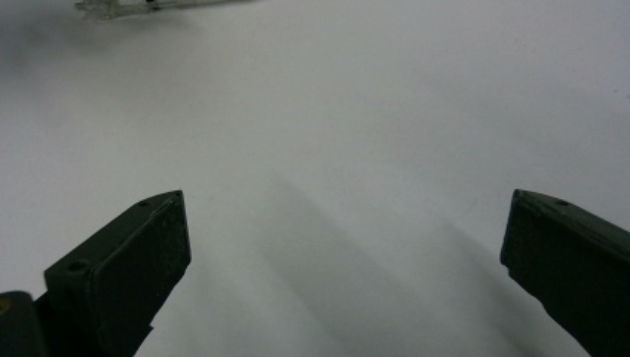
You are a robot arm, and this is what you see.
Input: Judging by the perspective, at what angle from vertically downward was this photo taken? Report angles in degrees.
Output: 30 deg
